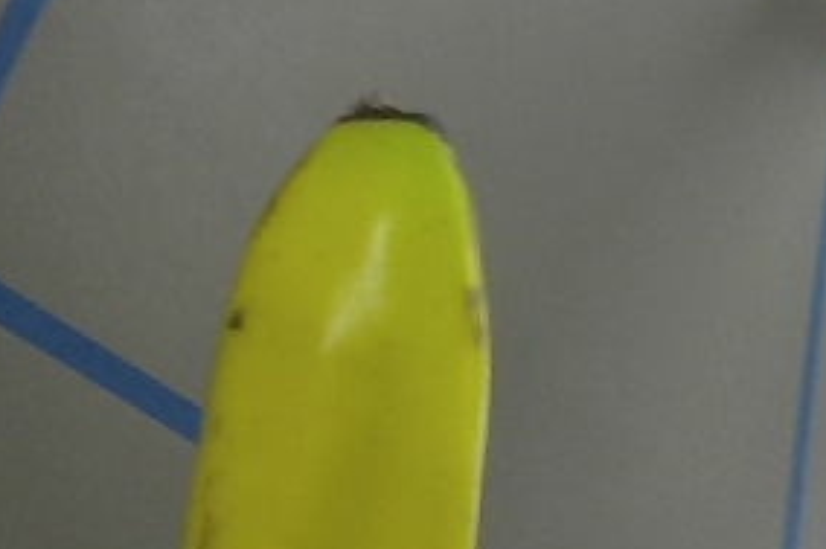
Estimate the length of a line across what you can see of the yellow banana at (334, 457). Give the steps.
True size ≈ 3.2 cm
Endpoints: (203, 447), (481, 469)
Size in the image = sqrt((481 - 203)^2 + (469 - 447)^2) = 279 px
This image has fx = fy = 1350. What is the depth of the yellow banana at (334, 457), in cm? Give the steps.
Distance = focal length * true size / size in the image = 1350 * 3.2 / 279 = 15.5 cm
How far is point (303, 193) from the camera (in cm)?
17.0
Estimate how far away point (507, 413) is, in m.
0.469
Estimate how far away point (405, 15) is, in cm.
47.7
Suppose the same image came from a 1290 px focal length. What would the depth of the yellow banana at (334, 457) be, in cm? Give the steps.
Distance = focal length * true size / size in the image = 1290 * 3.2 / 279 = 14.8 cm
